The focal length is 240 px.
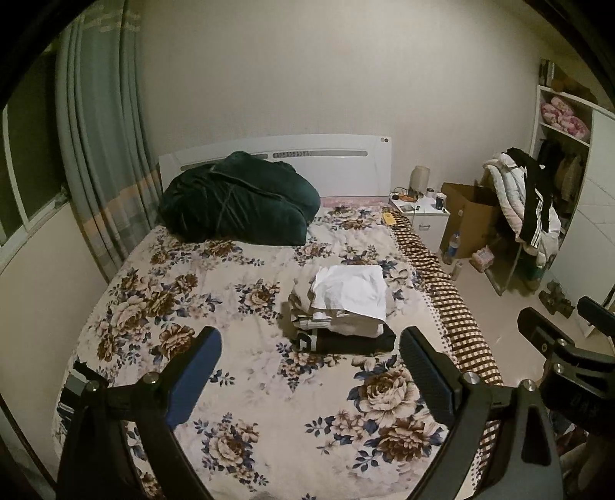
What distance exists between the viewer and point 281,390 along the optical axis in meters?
0.578

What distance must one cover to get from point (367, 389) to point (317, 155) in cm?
143.8

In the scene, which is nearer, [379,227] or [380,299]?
[380,299]

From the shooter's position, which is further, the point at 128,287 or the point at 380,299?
the point at 128,287

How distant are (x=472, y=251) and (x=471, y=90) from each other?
1.442 metres

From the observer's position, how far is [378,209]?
4.867 ft

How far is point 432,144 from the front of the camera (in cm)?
154.7

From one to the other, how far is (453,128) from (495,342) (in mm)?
1672

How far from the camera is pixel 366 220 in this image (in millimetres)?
1356

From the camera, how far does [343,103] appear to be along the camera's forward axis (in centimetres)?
135.6

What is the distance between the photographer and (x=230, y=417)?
50.1cm

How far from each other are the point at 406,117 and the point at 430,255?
1.123 m

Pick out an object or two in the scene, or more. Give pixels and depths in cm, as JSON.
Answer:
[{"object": "white garment", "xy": [351, 290], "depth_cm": 64.8}, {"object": "dark green bundled duvet", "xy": [238, 200], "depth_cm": 111.6}, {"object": "white nightstand", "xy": [423, 213], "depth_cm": 152.2}, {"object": "checked blanket", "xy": [453, 304], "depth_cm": 78.7}, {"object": "floral bedspread", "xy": [238, 369], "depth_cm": 62.1}, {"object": "cardboard box", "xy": [469, 215], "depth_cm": 149.0}]

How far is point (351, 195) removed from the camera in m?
1.678

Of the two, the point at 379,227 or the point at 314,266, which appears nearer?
the point at 314,266

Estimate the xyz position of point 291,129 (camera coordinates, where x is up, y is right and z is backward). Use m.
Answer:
(0.913, -0.122, -1.437)

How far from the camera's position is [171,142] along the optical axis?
1.361 meters

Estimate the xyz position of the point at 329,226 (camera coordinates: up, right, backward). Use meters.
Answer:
(0.192, 0.108, -1.290)
